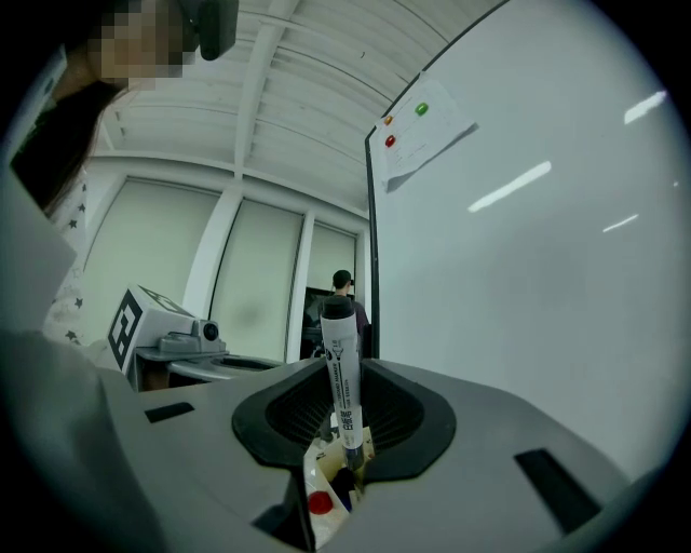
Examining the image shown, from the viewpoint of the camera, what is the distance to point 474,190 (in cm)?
9.9

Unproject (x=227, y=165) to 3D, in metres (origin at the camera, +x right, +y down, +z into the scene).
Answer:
(-1.237, -1.152, 1.268)

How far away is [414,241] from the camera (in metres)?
0.15

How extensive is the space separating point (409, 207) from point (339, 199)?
1.81 meters

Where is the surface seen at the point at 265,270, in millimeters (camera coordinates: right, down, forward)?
(-777, -61, 1454)

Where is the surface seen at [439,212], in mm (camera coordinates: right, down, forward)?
(82, -57, 127)

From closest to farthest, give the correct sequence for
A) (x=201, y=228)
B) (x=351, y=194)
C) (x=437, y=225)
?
(x=437, y=225), (x=201, y=228), (x=351, y=194)

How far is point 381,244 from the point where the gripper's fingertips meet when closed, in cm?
13.9

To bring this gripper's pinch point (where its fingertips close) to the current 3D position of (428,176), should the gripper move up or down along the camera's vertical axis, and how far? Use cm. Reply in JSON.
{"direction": "up", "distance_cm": 15.6}

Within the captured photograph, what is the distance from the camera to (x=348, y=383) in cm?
8.8

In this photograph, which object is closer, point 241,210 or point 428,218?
point 428,218

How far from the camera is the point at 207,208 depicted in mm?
1285

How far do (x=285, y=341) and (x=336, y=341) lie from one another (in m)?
1.56

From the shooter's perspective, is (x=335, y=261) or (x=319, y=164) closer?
(x=319, y=164)

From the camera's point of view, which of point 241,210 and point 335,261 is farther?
point 335,261

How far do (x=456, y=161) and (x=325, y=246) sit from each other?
6.036ft

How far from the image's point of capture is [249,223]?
146.3cm

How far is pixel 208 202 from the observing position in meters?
1.30

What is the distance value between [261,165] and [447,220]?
1.97m

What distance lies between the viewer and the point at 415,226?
15.2 centimetres

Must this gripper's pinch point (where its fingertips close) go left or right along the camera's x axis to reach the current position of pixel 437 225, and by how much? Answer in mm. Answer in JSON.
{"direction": "right", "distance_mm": 86}

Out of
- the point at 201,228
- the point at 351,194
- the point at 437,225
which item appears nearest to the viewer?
the point at 437,225

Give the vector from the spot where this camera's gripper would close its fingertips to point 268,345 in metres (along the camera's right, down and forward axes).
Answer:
(-0.707, 0.568, 1.232)

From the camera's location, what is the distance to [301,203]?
1669 mm

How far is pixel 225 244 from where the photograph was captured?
1.29 meters

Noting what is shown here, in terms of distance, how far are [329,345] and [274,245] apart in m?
1.66

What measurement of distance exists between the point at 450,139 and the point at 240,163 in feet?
6.18
